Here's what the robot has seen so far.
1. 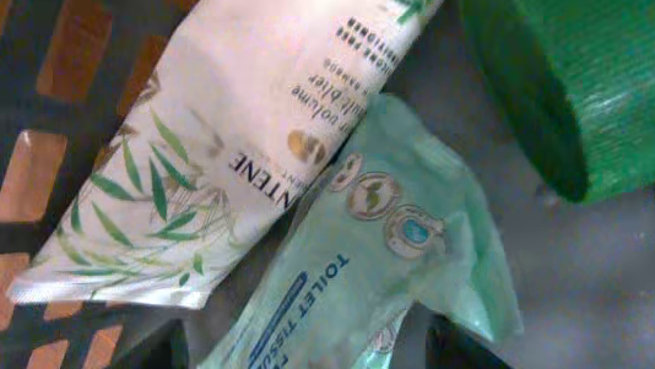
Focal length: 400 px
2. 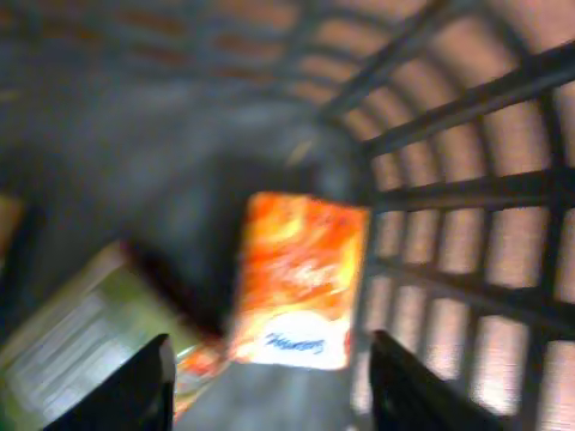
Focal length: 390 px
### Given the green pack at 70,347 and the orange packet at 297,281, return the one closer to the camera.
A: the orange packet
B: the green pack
B: the green pack

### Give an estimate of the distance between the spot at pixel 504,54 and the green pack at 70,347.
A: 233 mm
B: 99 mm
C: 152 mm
C: 152 mm

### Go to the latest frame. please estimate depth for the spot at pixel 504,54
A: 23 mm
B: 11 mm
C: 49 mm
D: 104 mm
D: 104 mm

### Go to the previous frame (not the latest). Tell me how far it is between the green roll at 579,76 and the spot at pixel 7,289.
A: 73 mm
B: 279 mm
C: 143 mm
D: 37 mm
C: 143 mm

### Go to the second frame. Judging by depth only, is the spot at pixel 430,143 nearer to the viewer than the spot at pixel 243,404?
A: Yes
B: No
A: Yes

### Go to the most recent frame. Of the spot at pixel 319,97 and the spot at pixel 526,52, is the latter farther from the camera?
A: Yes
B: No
B: No

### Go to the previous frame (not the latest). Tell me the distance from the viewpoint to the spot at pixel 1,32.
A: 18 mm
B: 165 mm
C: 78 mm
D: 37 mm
C: 78 mm

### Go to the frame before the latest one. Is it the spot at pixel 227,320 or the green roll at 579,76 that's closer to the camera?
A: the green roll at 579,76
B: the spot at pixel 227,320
A: the green roll at 579,76

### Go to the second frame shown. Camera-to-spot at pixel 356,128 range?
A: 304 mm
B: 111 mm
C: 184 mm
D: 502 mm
C: 184 mm

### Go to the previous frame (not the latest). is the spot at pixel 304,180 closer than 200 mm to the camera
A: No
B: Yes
B: Yes

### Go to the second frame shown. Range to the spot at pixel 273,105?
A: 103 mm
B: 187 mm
B: 187 mm

